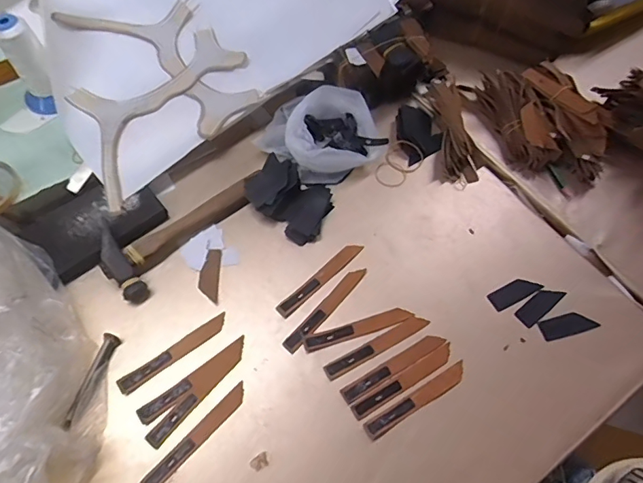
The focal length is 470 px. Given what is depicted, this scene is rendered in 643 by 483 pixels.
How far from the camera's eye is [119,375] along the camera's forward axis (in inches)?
18.93

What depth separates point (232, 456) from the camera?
0.45m

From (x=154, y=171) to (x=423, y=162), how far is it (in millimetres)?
342

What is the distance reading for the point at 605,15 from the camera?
0.70 meters

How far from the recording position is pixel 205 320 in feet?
1.68

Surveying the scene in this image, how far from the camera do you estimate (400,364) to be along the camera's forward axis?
49.3 centimetres

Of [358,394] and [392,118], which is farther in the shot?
[392,118]

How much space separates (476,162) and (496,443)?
13.51 inches

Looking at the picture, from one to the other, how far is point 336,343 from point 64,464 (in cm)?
27.6

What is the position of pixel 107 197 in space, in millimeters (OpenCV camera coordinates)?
(-254, -52, 558)

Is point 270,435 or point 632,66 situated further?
point 632,66

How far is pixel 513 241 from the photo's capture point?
56.2 centimetres

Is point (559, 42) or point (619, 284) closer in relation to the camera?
point (619, 284)

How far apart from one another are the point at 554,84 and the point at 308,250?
0.39m

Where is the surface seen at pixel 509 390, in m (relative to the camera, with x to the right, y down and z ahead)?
(0.192, 0.152, 0.480)

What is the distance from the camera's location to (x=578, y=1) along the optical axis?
628 millimetres

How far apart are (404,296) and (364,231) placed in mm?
94

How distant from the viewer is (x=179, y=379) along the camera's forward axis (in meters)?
0.48

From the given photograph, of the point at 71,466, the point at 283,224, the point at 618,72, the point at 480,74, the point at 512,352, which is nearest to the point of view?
the point at 71,466

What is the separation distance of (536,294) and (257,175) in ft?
1.16

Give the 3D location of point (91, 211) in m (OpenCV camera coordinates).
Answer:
(-0.270, -0.035, 0.552)

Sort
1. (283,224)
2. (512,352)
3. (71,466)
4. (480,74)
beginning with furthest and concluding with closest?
1. (480,74)
2. (283,224)
3. (512,352)
4. (71,466)

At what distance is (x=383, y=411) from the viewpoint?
46.8 centimetres
